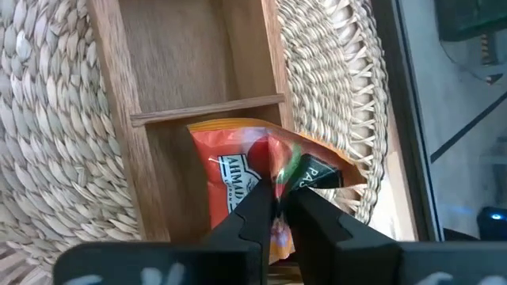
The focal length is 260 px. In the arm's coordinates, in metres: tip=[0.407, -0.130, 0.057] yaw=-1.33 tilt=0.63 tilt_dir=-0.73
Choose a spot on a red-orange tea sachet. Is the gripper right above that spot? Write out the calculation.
Red-orange tea sachet: at (237, 171)
Going straight down, the gripper lands at: (217, 171)
Offset right in the image ≈ -0.020 m (as if seen from straight overhead; perspective puts the point's pixel right of the landing spot)
Offset up in the image ≈ 0.008 m
Image right, in the arm's axes = (cos(yaw), sin(yaw)) = (cos(-1.33), sin(-1.33)) = (0.238, -0.971)
Image up, in the arm's axes = (-sin(yaw), cos(yaw)) = (0.971, 0.238)
Move = offset right × image right + offset up × image up = -0.020 × (0.238, -0.971) + 0.008 × (0.971, 0.238) = (0.003, 0.021) m
Target = tip + move = (0.407, -0.130) + (0.003, 0.021) = (0.410, -0.109) m
Distance to move = √(0.003² + 0.021²) = 0.021 m
Lined up (within 0.02 m)? 0.021 ≥ 0.02, so no
